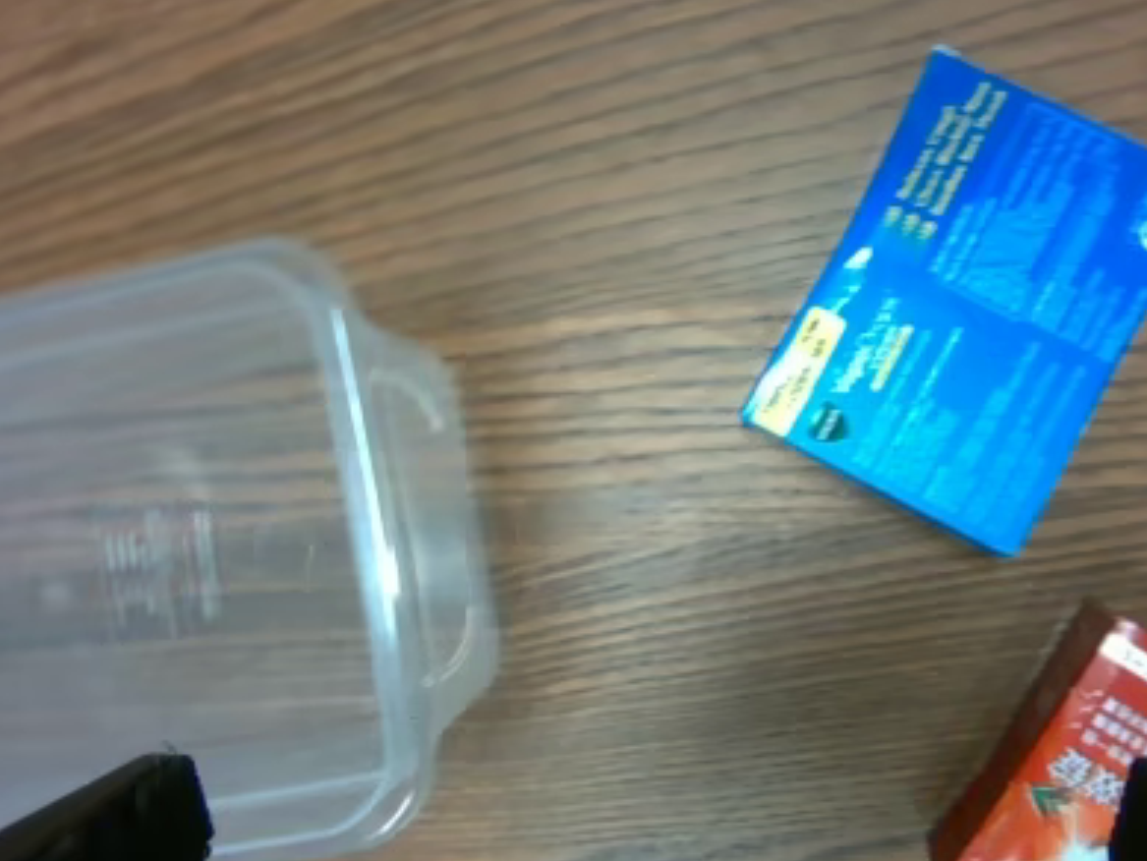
[request] To reach the blue box at (1024,225), which vertical direction in the picture must the red box at (1121,700) travel?
[reply] up
[request] Would the red box at (1121,700) need to be nudged right or left to be horizontally centred in the image?
[reply] left
[request] Must the blue box at (1024,225) go left or right to be in the horizontal centre of the picture?
[reply] left
